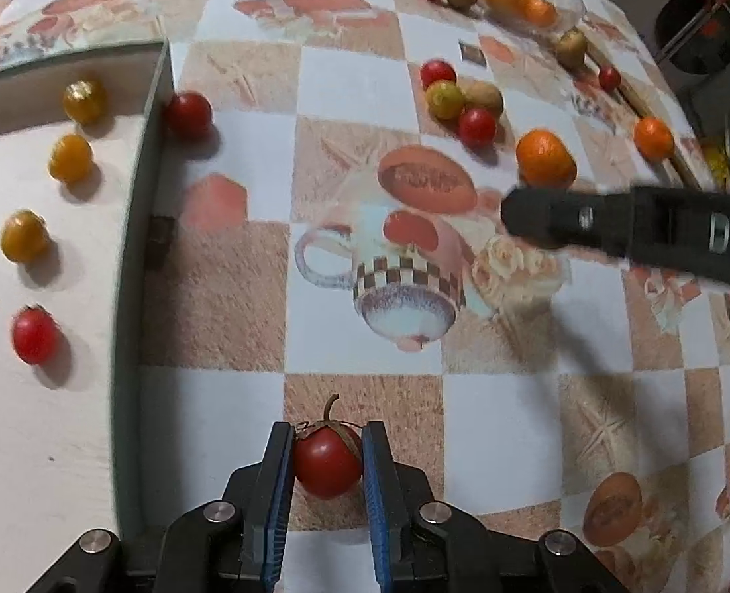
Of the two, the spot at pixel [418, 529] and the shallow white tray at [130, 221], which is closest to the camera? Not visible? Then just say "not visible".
the spot at pixel [418, 529]
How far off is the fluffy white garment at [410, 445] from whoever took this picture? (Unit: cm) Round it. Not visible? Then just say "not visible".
not visible
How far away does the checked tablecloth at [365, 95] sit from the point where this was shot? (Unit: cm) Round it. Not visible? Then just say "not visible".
approximately 21 centimetres
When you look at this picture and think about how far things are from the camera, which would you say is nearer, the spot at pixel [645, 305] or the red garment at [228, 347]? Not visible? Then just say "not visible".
not visible
